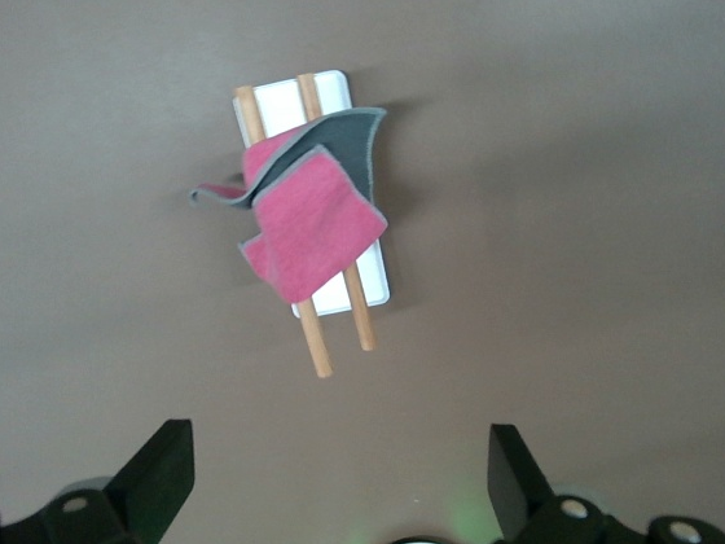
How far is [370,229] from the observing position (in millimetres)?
416

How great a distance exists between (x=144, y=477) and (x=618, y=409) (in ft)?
2.03

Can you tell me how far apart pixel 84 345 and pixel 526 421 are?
1.712 ft

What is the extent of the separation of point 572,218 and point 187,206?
1.308ft

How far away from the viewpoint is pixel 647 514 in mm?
666

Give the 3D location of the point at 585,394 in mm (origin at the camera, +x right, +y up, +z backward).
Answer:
(269, -147, -597)

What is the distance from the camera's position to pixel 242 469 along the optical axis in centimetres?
63.0

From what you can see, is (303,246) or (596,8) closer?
(303,246)

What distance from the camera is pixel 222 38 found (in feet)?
1.49

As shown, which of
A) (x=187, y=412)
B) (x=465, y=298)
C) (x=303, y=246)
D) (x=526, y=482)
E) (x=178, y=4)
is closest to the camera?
(x=526, y=482)

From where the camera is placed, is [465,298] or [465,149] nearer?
[465,149]

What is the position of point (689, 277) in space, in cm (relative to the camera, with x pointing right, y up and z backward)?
(36.3, -0.6, -54.4)

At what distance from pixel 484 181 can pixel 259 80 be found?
0.24 meters

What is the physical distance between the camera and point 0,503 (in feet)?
2.11

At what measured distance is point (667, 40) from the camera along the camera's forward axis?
45.8cm

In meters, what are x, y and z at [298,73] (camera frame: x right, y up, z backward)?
(-0.060, 0.186, -0.466)

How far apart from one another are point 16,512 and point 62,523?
0.71 m

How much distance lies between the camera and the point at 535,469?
0.12m

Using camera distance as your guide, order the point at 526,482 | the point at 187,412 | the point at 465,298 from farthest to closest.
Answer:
the point at 187,412, the point at 465,298, the point at 526,482

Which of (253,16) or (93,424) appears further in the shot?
(93,424)

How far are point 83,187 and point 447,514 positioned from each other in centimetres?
58.4

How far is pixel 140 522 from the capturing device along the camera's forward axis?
12.1 cm

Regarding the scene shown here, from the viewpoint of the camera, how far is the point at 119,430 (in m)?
0.61
